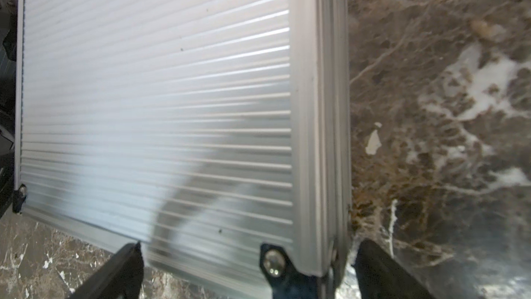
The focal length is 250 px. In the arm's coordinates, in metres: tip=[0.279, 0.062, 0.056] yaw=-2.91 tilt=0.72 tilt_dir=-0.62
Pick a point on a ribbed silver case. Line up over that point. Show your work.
Ribbed silver case: pixel (182, 130)
Where the gripper would land: (249, 255)
Error right in the picture: about -0.022 m
Error up in the picture: about 0.044 m
Picture right, in the arm's axes = (cos(yaw), sin(yaw)) = (cos(-2.91), sin(-2.91)) = (-0.973, -0.230)
Picture up, in the arm's axes = (-sin(yaw), cos(yaw)) = (0.230, -0.973)
Move = error right * picture right + error up * picture up = -0.022 * (-0.973, -0.230) + 0.044 * (0.230, -0.973) = (0.032, -0.038) m
Target = tip + move = (0.279, 0.062) + (0.032, -0.038) = (0.311, 0.024) m
Length of the move = sqrt(0.032^2 + (-0.038)^2) = 0.050 m
Lined up to begin with (within 0.02 m)? 0.050 >= 0.02, so no
